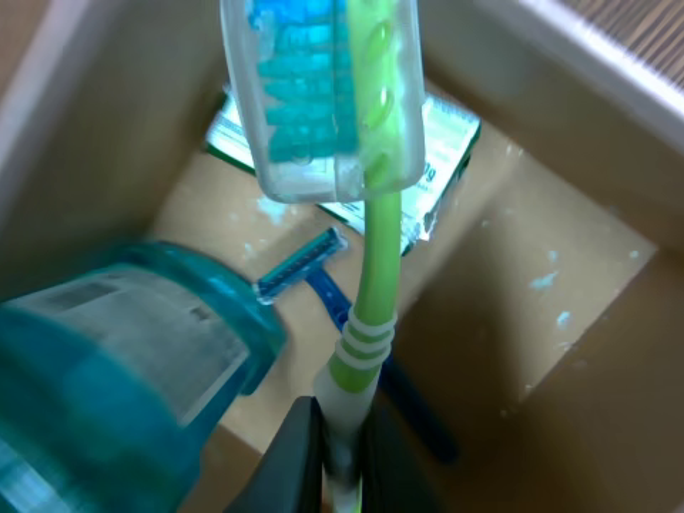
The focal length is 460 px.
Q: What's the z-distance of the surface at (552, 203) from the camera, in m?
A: About 0.188 m from the camera.
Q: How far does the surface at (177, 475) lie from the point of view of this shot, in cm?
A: Roughly 10.5 cm from the viewpoint.
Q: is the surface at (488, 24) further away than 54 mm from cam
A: Yep.
